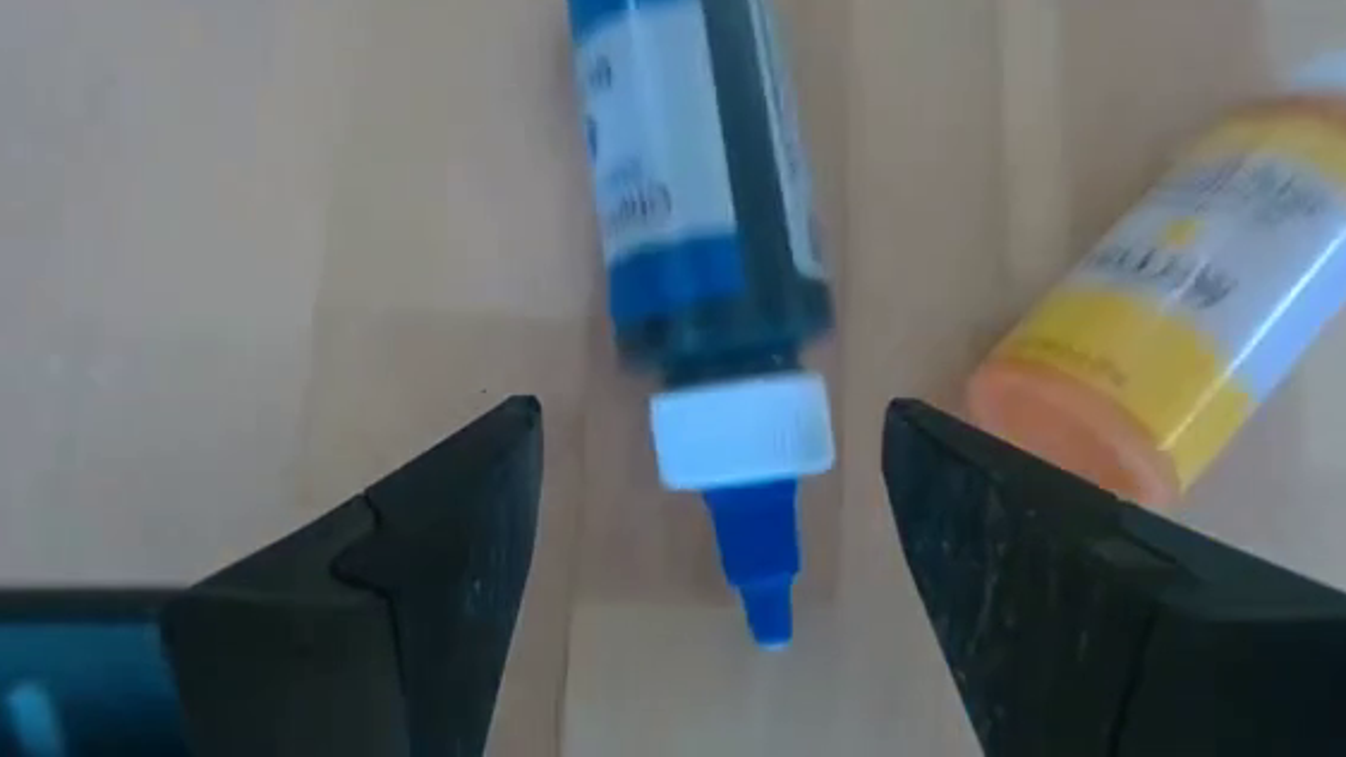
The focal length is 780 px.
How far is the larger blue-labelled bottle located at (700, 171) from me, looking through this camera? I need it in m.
0.115
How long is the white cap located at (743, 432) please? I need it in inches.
1.0
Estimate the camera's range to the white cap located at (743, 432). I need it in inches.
4.4
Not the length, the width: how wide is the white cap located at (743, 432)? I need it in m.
0.015
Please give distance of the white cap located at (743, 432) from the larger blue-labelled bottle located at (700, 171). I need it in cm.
3.9
